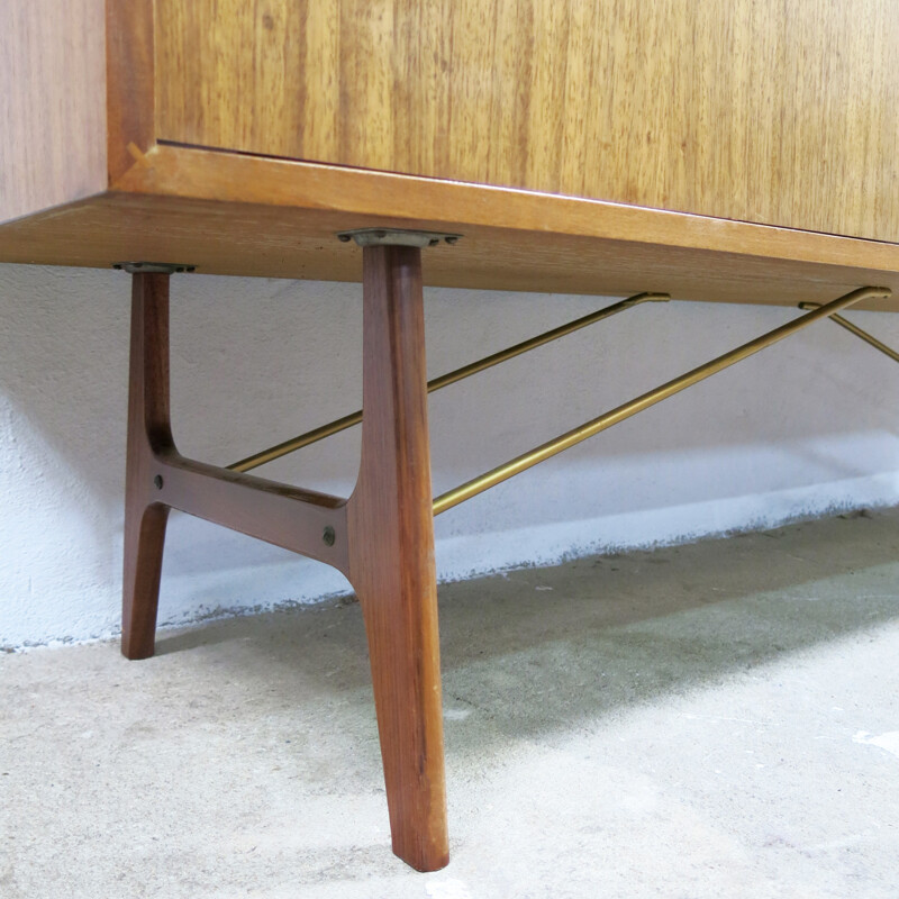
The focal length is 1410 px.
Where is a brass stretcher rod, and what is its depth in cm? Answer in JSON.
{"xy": [646, 401], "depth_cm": 101.3}
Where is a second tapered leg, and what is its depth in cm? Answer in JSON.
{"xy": [401, 556], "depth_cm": 80.7}
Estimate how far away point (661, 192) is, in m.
0.843
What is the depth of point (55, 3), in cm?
68.7
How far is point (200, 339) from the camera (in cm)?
124.4
